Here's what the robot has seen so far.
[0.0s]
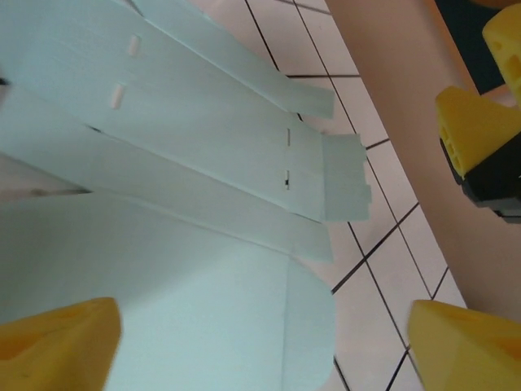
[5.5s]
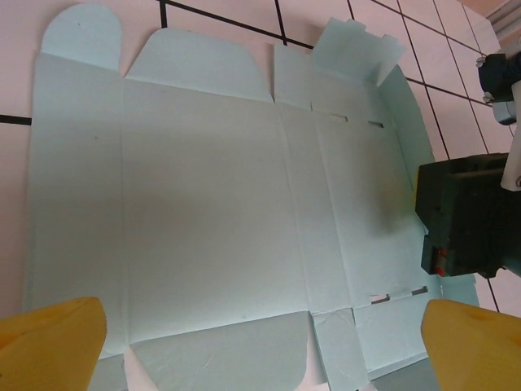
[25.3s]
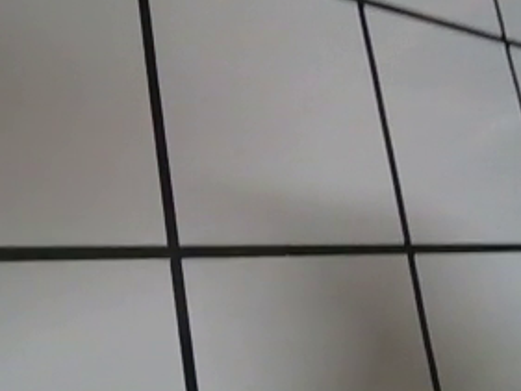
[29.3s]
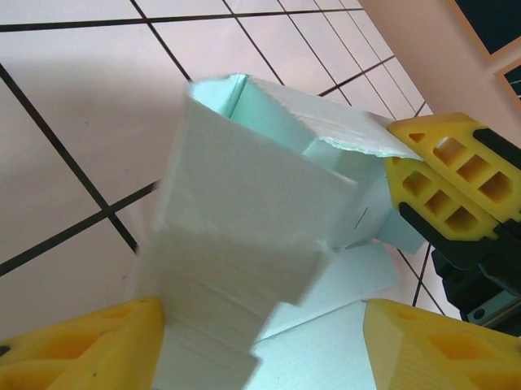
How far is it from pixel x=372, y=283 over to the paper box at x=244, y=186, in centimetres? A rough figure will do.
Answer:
approximately 20 cm
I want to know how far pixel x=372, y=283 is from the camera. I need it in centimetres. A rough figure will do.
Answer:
approximately 24 cm
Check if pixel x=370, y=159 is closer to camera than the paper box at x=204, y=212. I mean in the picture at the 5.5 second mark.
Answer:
no
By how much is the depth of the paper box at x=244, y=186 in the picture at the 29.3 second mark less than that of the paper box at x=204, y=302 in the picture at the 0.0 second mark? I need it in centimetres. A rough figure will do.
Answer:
11 cm
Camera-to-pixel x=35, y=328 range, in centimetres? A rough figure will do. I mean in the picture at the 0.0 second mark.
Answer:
approximately 7 cm
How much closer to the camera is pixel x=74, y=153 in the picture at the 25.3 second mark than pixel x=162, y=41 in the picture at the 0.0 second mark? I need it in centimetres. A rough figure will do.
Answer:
4 cm
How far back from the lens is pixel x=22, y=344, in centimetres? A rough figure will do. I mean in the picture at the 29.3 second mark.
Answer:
approximately 7 cm
